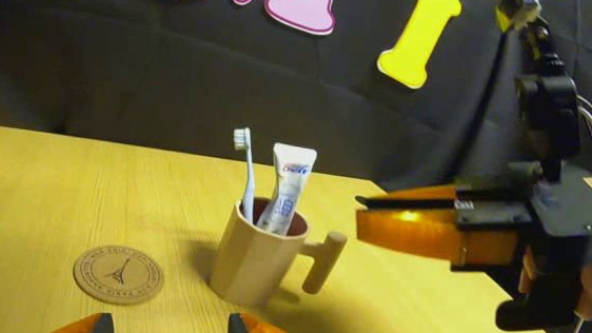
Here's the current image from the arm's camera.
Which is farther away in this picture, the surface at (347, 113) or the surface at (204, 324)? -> the surface at (347, 113)
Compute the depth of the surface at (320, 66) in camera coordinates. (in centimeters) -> approx. 64.0cm
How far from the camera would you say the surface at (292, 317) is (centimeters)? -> approx. 32.2cm
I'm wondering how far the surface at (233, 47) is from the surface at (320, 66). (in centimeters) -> approx. 18.1cm
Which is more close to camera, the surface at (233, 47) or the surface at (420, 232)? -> the surface at (420, 232)
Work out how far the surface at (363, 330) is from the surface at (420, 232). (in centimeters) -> approx. 19.5cm
